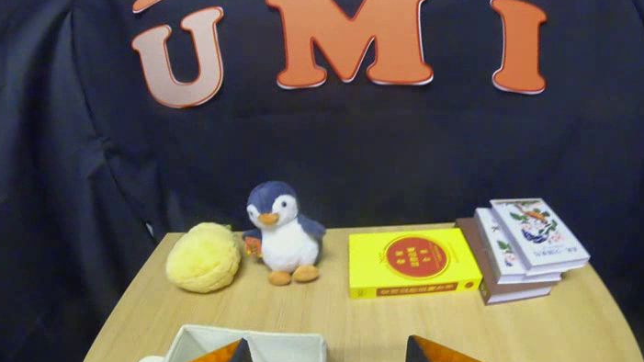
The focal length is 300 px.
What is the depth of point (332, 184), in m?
0.831
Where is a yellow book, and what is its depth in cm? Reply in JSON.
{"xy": [412, 262], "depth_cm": 59.4}
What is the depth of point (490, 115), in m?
0.642
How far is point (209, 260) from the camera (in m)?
0.569
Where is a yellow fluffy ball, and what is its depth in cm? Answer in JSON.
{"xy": [204, 257], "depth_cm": 56.7}
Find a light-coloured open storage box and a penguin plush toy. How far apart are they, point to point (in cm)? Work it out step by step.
Light-coloured open storage box: at (279, 340), depth ≈ 33.6 cm
Penguin plush toy: at (283, 233), depth ≈ 59.0 cm
Gap across the image ≈ 14.0 cm
Depth gap = 59.0 − 33.6 = 25.4 cm
Distance = √(gap across the image² + depth gap²) = √(14.0² + 25.4²) = 29.0 cm
